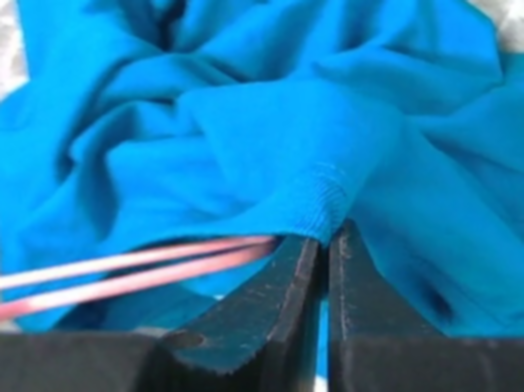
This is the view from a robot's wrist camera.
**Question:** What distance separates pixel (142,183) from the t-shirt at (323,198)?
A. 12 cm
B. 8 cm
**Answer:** A

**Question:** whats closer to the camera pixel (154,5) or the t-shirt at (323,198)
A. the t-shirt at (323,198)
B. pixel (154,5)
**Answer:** A

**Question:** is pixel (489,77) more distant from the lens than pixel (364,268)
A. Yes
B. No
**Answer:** A

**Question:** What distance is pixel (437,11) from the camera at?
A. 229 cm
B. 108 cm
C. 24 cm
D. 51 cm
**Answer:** C

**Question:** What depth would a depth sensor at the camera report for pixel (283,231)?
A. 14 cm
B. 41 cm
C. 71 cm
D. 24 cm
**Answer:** A

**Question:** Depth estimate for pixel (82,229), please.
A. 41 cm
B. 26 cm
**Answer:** B

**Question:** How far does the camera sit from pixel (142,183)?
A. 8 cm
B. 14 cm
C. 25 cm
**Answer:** C

